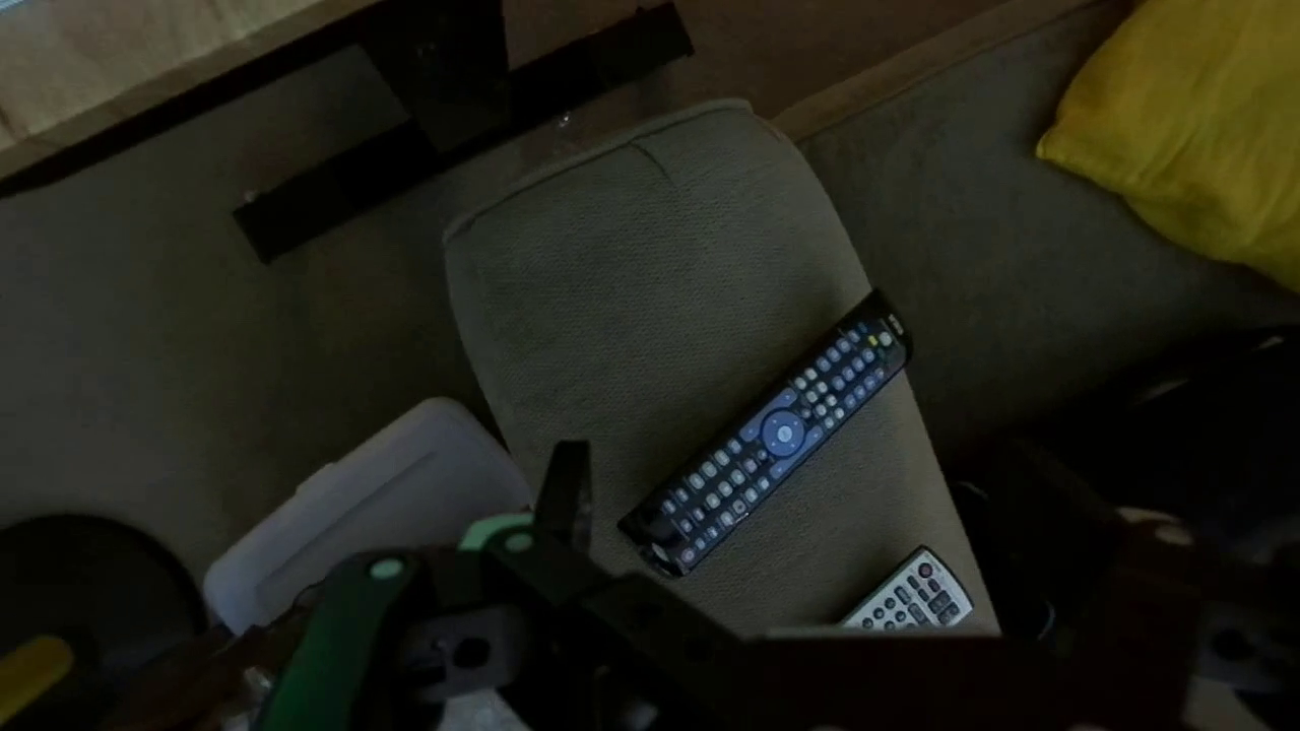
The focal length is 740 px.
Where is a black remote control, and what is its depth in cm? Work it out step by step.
Pixel: (697, 506)
Opposite edges: (643, 557), (900, 321)
Span in the image = sqrt((900 - 643)^2 + (557 - 321)^2) = 349 px
Actual span ≈ 20.7 cm
Distance from the camera = focal length * actual span / span in the image = 740 * 20.7 / 349 = 43.9 cm
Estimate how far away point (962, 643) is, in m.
0.095
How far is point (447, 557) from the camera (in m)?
0.120
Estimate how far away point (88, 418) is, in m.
1.023
